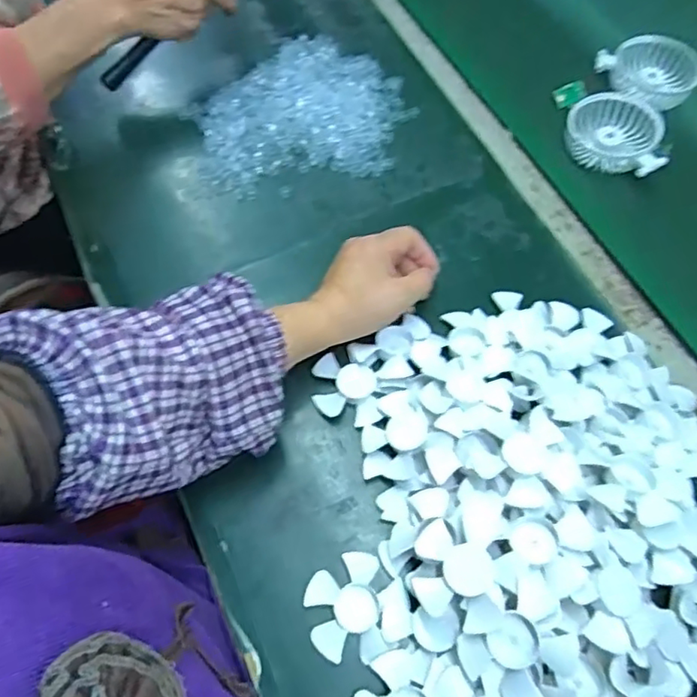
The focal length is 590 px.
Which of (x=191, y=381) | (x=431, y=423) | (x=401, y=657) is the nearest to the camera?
(x=191, y=381)

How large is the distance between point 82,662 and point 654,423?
41.4cm

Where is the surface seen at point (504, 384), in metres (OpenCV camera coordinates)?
(0.122, 0.029, 0.465)

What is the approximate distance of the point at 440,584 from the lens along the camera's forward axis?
380 millimetres

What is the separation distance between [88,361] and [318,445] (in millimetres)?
211

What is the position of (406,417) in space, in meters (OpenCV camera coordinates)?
(0.045, 0.054, 0.462)

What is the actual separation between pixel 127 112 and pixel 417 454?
0.495 m

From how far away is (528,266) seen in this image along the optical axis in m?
0.549

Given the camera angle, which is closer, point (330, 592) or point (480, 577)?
point (480, 577)

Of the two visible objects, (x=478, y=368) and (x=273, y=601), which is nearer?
(x=273, y=601)

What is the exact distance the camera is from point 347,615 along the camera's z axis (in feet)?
1.351

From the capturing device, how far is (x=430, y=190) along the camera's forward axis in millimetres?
592

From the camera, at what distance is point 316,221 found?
1.870 ft

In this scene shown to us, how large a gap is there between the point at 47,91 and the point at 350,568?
51.4cm

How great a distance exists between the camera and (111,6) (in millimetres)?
560

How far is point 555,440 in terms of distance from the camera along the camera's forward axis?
428mm

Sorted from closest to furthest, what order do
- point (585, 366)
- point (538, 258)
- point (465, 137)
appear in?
point (585, 366), point (538, 258), point (465, 137)

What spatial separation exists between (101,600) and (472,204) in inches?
18.59

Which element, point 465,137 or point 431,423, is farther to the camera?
point 465,137

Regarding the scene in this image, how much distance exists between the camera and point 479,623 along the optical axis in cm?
37.0

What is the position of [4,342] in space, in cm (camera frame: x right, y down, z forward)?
(-18.0, -0.3, 31.0)

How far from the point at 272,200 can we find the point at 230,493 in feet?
0.947

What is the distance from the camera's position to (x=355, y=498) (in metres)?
0.455
